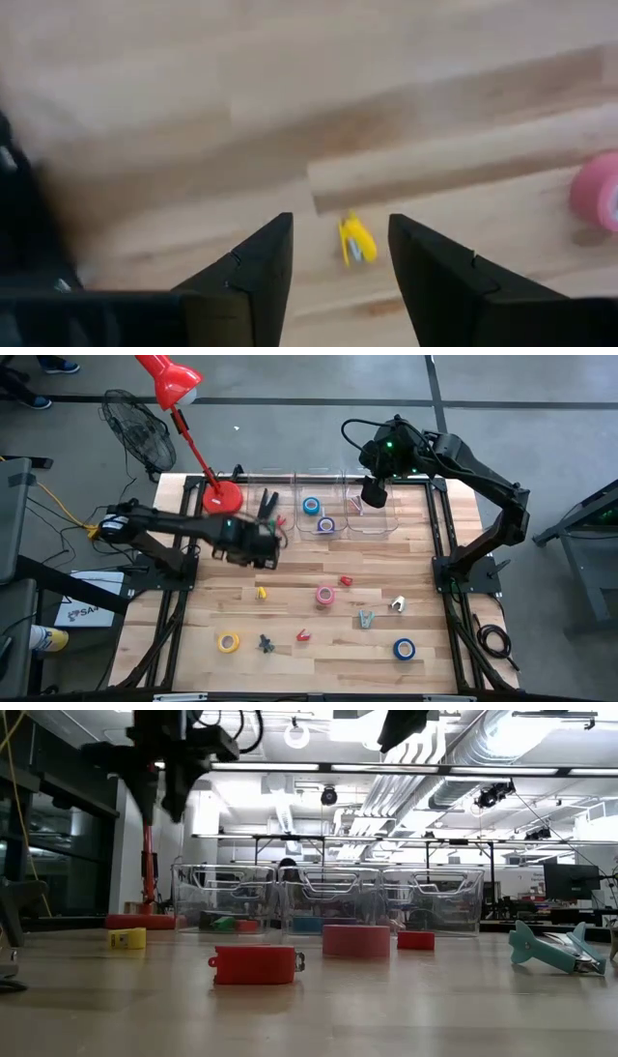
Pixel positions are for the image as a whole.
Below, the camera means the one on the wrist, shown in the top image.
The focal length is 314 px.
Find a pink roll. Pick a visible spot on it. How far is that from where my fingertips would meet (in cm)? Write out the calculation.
Where the fingertips would meet: at (339, 230), depth ≈ 11.0 cm
Pink roll: at (597, 190), depth ≈ 24.0 cm
Ahead = object depth - fingertip depth = 24.0 - 11.0 = 13.0 cm
Right of the fingertips ≈ 21.2 cm
Down from the fingertips ≈ -0.7 cm
Straight-line distance = sqrt(ahead^2 + right^2 + down^2) = sqrt(13.0^2 + 21.2^2 + (-0.7)^2) = 24.9 cm
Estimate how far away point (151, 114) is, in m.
0.237
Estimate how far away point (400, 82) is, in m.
0.239
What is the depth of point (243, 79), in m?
0.234
